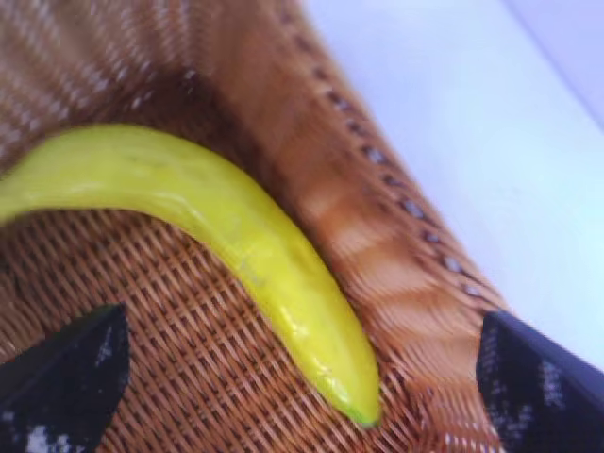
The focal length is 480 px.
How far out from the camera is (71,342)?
0.096 metres

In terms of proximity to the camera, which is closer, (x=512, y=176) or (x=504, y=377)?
(x=504, y=377)

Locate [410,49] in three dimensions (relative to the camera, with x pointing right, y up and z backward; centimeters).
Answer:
(7.1, 11.3, -33.0)

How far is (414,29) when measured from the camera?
33.2cm

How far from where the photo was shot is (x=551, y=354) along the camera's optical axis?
0.096m

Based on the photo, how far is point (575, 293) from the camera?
1.080 feet

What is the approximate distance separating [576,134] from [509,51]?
75 millimetres

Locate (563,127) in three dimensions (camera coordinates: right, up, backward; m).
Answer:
(0.182, 0.062, -0.343)

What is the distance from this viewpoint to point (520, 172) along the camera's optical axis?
335 mm

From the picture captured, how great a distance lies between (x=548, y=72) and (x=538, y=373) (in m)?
0.309

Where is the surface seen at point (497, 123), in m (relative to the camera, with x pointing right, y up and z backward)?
(0.133, 0.064, -0.336)

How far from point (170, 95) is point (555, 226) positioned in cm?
26.4

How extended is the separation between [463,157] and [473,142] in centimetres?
1.2

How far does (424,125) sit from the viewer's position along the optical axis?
327mm

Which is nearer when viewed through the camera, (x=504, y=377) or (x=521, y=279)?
(x=504, y=377)

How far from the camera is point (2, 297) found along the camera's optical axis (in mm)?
249

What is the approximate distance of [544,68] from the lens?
0.345 meters

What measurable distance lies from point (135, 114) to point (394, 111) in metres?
0.165

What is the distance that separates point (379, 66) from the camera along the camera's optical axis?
32.5cm

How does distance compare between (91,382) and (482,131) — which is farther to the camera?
(482,131)

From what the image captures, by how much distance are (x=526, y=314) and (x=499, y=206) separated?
0.241 feet
